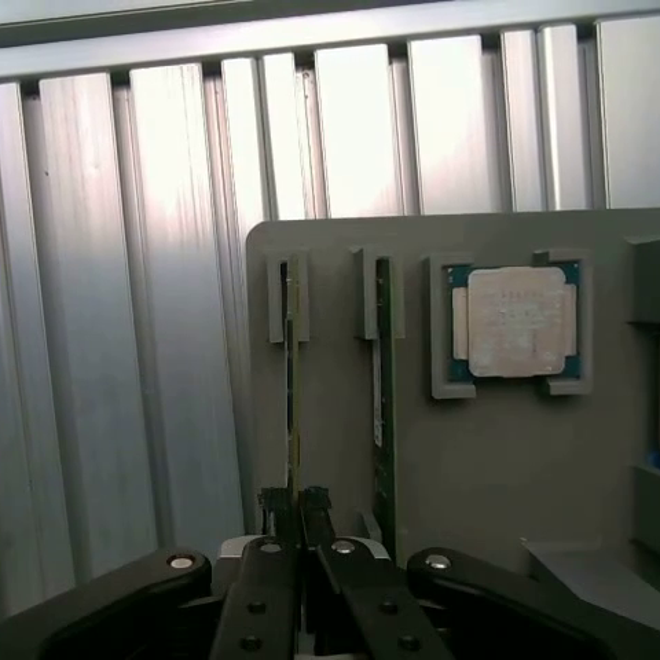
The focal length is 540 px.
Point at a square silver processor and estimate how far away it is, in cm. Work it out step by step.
Location: (520, 310)
Edges: (455, 322), (575, 322)
Size in pixels = 575 - 455 = 120 px
Actual size ≈ 4.8 cm
Depth = focal length · actual size / size in pixels = 540 · 4.8 / 120 = 21.6 cm
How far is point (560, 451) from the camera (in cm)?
22.6
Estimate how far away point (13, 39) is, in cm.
23.3
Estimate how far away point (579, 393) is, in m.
0.22
